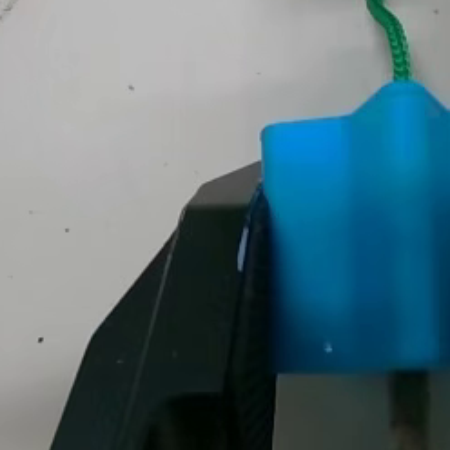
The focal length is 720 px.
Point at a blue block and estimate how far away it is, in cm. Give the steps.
Position in the image: (405, 198)
Edge pixels: (398, 82), (416, 368)
Span in the image = sqrt((416 - 398)^2 + (368 - 82)^2) = 287 px
Real span: about 3.0 cm
Distance from the camera = focal length * real span / span in the image = 720 * 3.0 / 287 = 7.5 cm
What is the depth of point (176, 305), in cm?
6.5
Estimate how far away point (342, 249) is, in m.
0.078
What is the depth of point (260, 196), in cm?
8.1
